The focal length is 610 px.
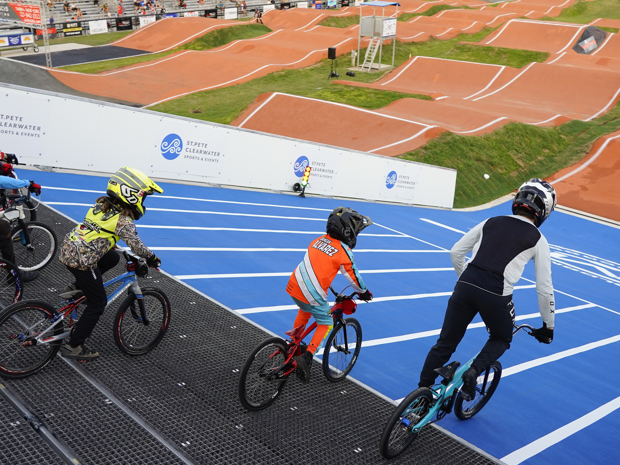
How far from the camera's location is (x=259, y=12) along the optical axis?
55269 millimetres

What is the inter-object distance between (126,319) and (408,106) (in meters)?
25.6

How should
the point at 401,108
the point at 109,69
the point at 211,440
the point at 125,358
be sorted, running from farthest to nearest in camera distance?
the point at 109,69 → the point at 401,108 → the point at 125,358 → the point at 211,440

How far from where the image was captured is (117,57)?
40.7 m

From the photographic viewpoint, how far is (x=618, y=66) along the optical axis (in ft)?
124

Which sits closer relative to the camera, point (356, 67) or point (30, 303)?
point (30, 303)

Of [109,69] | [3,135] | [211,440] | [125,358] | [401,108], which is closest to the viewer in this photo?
[211,440]

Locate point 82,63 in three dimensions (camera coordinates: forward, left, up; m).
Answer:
(38.18, 14.17, 10.52)

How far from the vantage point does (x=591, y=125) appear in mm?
29193

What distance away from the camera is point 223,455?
5023mm

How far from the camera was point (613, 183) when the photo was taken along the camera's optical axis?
76.6 feet

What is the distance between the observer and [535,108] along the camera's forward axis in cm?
3170

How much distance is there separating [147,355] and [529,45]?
42298 millimetres

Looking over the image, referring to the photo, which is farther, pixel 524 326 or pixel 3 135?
pixel 3 135

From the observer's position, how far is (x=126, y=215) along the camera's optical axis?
573 centimetres

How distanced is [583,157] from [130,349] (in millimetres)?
24096

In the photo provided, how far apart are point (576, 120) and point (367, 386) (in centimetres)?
2698

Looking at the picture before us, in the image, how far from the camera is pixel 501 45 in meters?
43.5

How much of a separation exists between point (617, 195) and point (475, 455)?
20.0 meters

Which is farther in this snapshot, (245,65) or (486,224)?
(245,65)

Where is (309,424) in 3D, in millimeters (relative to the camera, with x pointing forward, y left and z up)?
(5681, 1, -1794)

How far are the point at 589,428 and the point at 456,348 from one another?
194 centimetres

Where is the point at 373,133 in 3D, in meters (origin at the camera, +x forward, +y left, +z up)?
(24.42, -2.54, 3.95)
